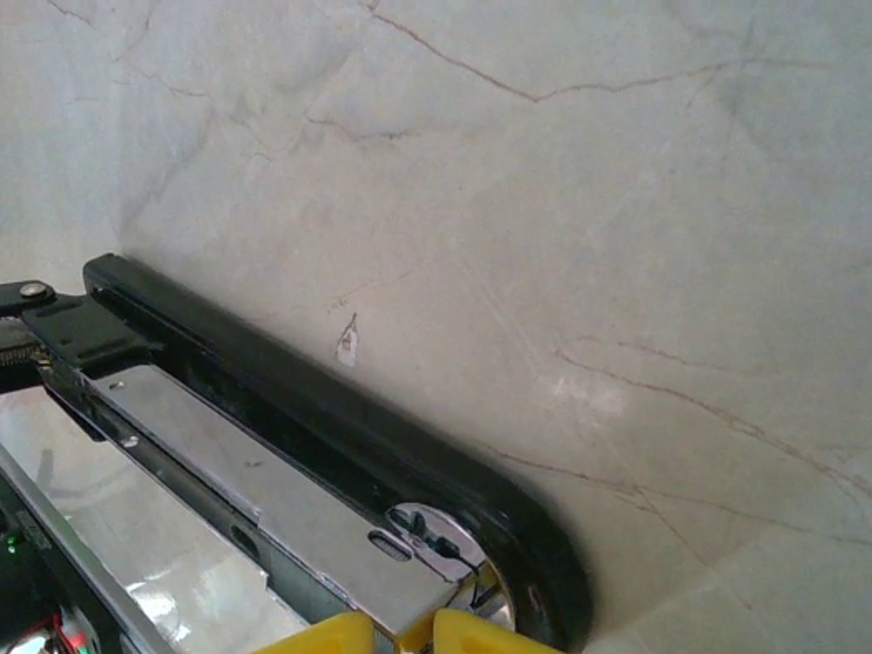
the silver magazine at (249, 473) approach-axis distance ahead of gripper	3.1 centimetres.
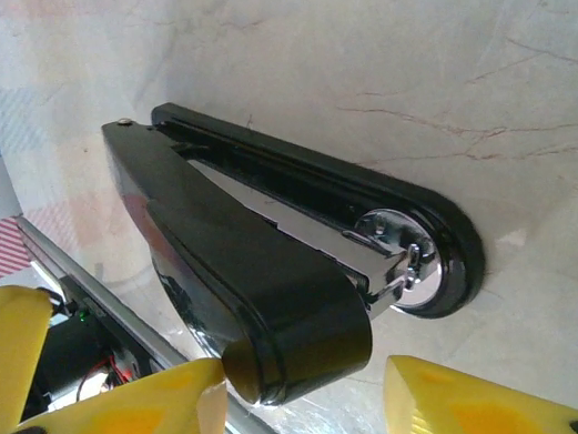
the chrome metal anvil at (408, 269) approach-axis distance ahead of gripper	3.0 centimetres.
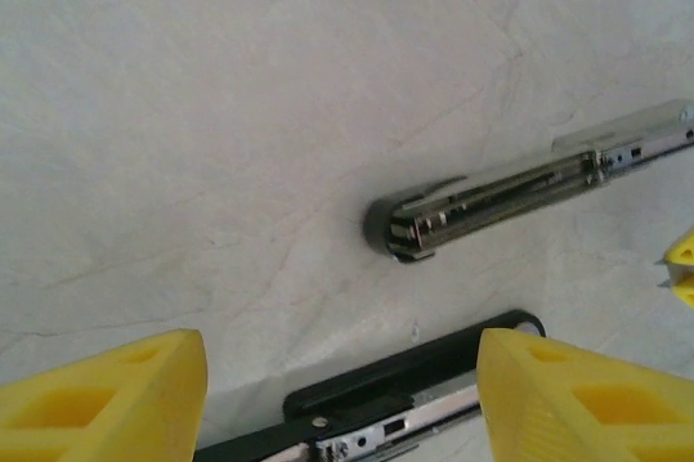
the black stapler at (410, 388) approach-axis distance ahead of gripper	9.0 centimetres.
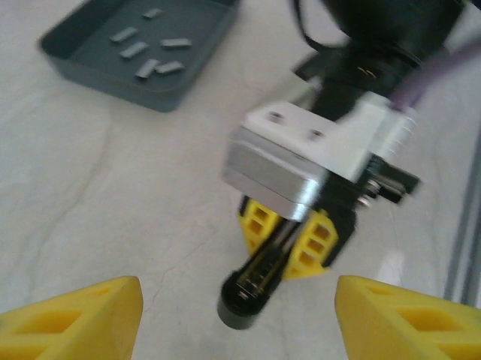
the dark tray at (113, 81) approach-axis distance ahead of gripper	28.6 centimetres.
